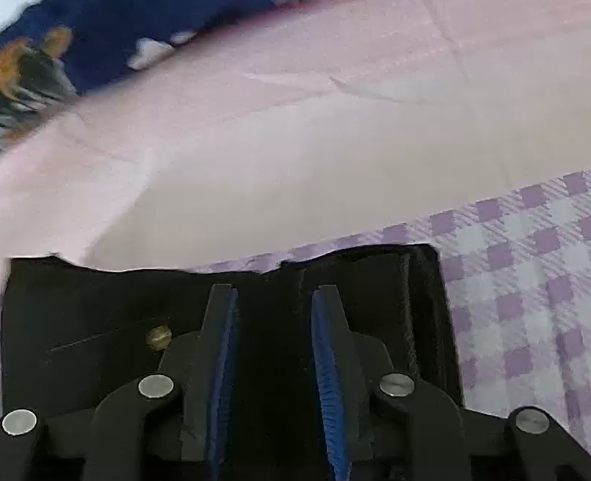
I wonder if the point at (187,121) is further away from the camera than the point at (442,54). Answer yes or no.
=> yes
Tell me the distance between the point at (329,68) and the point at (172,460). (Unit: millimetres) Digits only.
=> 296
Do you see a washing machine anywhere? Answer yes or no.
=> no
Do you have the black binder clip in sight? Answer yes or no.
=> no
